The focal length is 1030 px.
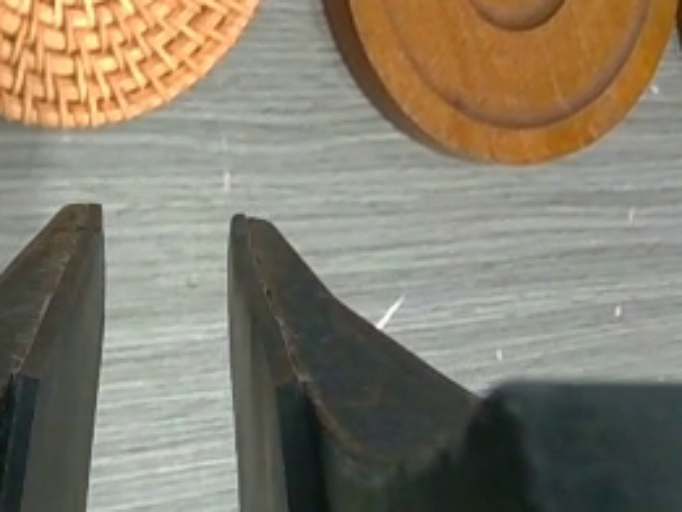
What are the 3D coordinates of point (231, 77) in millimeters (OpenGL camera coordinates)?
(-25, 41, -229)

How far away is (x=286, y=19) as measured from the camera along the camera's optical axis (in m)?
0.235

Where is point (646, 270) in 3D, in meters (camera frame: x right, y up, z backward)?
(0.085, -0.003, -0.310)

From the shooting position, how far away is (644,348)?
0.314 metres

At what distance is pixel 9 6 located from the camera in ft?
0.636

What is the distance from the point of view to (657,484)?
3.6cm

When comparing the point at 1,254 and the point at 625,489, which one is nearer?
the point at 625,489

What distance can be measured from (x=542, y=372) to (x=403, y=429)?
0.223 metres

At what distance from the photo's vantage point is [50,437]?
0.090 metres

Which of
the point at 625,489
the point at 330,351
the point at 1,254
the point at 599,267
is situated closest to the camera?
the point at 625,489

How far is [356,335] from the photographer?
9.9 centimetres

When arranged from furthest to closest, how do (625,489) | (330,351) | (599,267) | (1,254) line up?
(599,267) > (1,254) > (330,351) > (625,489)

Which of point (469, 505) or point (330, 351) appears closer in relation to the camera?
point (469, 505)

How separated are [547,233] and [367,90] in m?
0.071

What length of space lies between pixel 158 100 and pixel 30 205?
0.035 meters

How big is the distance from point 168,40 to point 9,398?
14.7cm

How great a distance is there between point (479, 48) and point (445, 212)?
1.67 inches

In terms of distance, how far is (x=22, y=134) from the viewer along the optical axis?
205 mm

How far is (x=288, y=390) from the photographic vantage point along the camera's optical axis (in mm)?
85

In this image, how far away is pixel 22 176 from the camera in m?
0.207

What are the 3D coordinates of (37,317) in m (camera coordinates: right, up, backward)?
(-0.029, -0.006, -0.098)

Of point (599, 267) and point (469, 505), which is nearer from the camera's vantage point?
point (469, 505)
